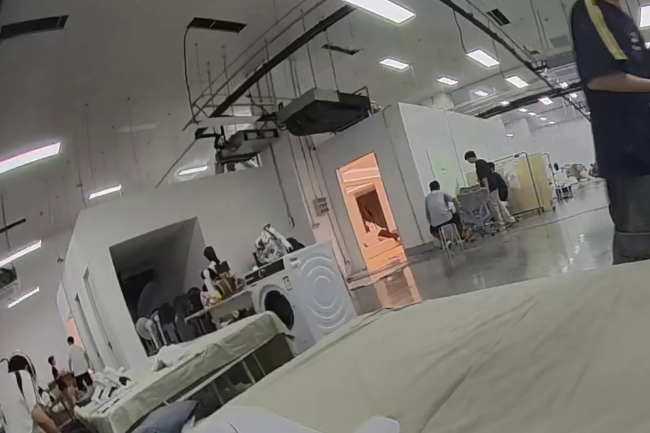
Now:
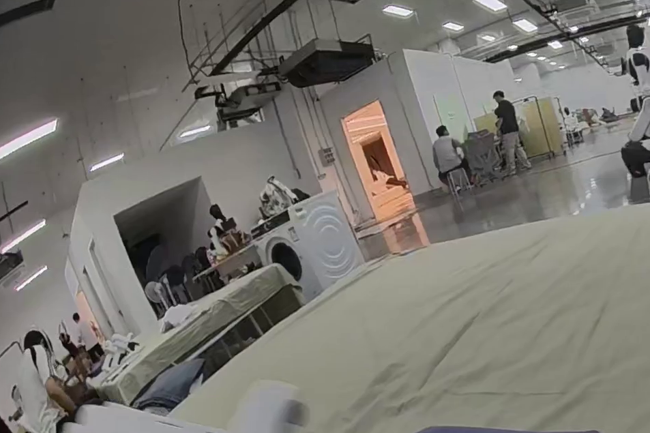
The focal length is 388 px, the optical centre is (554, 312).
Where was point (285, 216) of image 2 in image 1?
[280, 265]
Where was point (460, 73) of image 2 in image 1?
[452, 128]
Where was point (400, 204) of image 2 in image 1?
[391, 257]
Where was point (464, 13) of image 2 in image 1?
[458, 68]
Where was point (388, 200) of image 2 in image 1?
[380, 252]
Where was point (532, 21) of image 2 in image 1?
[523, 77]
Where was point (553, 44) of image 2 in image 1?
[543, 100]
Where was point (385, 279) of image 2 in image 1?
[379, 333]
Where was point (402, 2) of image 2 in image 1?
[398, 55]
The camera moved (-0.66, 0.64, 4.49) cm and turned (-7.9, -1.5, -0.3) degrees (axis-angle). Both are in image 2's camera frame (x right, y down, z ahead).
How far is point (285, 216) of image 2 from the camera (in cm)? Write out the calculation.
In image 1: (280, 265)
Lens distortion: too large to triangulate
Depth by eye ~ 232.8 cm
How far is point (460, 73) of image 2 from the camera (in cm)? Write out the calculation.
In image 1: (452, 128)
Lens distortion: too large to triangulate
Depth by eye ~ 697.4 cm
